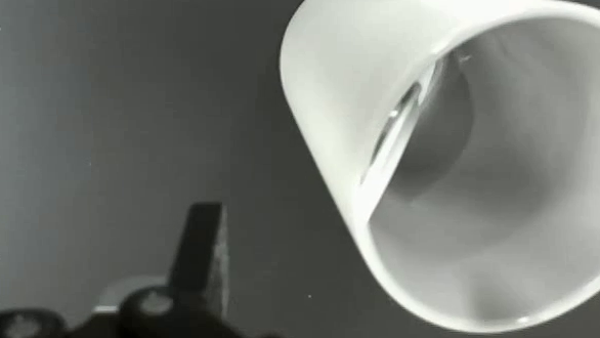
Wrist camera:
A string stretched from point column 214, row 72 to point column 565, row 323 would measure 21.7 centimetres.
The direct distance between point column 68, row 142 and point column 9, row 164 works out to 2.3 centimetres.
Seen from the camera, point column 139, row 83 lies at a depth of 28.3 centimetres.
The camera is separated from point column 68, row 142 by 28.5 centimetres.
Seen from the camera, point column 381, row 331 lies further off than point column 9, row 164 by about 6.8 centimetres.
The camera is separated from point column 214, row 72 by 28.8 centimetres.
